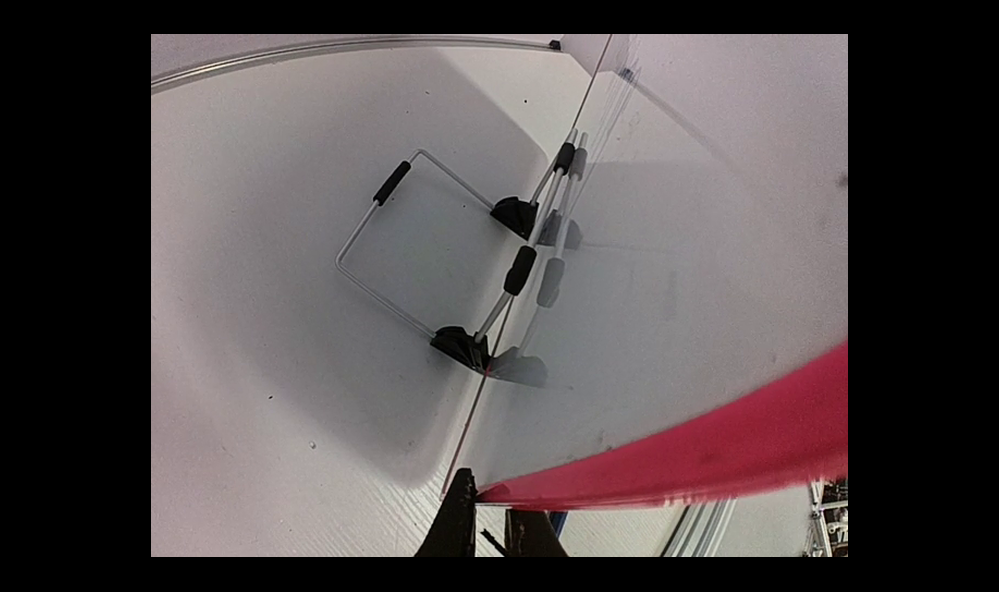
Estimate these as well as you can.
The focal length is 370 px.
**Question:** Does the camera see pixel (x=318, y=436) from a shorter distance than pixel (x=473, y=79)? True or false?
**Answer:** True.

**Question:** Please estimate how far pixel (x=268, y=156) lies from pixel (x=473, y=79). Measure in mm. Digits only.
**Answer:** 315

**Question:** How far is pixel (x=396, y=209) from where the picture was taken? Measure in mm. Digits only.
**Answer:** 323

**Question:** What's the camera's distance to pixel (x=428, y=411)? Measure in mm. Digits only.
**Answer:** 267

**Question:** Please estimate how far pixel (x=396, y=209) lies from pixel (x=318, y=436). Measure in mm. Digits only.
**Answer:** 203

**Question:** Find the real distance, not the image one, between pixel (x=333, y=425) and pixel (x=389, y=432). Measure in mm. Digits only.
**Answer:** 40

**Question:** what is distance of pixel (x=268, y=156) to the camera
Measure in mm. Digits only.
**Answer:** 277

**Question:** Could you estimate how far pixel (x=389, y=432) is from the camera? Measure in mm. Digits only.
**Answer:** 246

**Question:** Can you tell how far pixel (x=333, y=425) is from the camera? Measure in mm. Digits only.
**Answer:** 228

